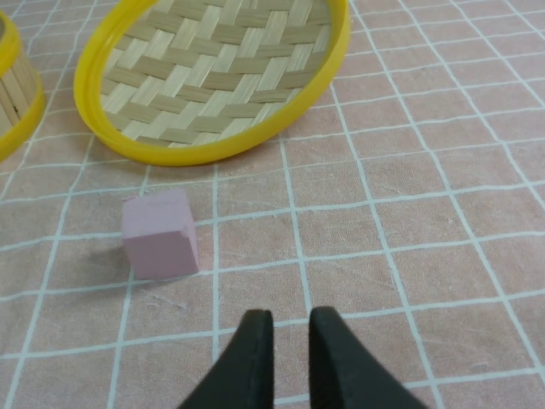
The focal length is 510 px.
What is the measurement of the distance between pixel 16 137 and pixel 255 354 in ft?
1.23

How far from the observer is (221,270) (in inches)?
11.61

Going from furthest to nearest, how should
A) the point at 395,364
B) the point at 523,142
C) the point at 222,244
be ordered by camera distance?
the point at 523,142 > the point at 222,244 > the point at 395,364

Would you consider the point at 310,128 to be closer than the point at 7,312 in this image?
No

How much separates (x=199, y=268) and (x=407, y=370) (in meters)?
0.12

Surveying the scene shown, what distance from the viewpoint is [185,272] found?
0.961ft

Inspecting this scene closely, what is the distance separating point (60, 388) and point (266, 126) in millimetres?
207

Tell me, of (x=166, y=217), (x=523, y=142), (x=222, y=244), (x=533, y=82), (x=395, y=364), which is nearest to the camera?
(x=395, y=364)

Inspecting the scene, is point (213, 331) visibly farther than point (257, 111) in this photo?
No

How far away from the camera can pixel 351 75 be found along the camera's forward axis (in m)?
0.45

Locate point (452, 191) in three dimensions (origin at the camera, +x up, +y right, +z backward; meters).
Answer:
(0.008, 0.114, -0.330)

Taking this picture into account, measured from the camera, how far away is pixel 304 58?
393mm

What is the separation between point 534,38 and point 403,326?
0.34 metres

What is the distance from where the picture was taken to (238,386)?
0.246 feet

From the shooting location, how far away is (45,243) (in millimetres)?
318

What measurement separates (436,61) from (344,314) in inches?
11.20

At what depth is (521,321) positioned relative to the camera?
0.841 feet

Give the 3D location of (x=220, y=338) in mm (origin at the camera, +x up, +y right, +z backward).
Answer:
(-68, -26, -260)

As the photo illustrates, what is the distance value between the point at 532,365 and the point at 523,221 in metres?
0.10

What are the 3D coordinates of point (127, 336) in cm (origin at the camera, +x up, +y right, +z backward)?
(-6.8, -7.5, -26.5)

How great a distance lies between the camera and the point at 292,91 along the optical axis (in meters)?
0.38

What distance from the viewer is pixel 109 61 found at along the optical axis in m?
0.46

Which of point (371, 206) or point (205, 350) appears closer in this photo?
point (205, 350)
